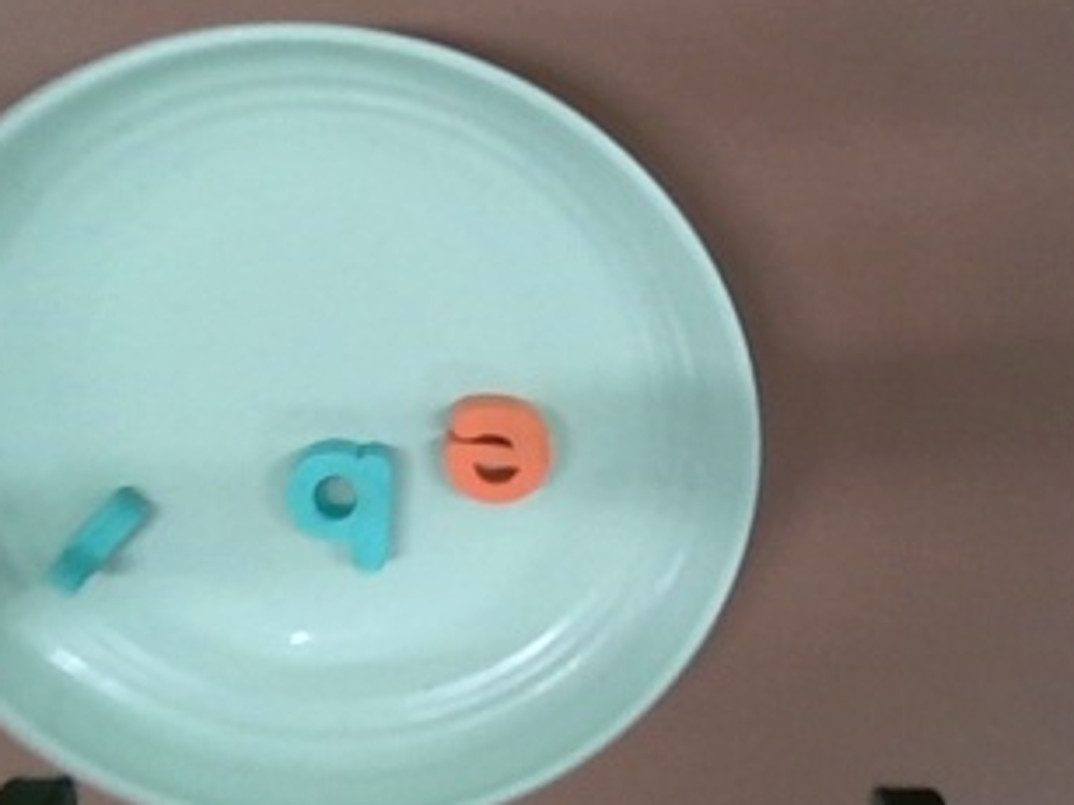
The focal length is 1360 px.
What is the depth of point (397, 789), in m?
0.339
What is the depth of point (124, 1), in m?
0.287
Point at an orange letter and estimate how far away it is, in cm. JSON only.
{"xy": [502, 442], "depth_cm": 32.1}
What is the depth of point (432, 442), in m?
0.323
